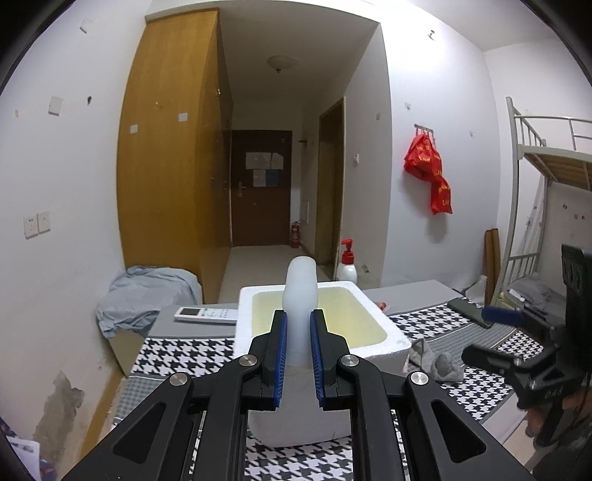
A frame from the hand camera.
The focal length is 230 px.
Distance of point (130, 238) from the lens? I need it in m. 1.244m
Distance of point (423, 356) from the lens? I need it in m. 0.367m
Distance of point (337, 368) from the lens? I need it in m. 0.076m
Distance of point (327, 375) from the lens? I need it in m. 0.073m
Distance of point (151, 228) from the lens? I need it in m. 1.266m
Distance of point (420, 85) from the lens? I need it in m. 1.203m
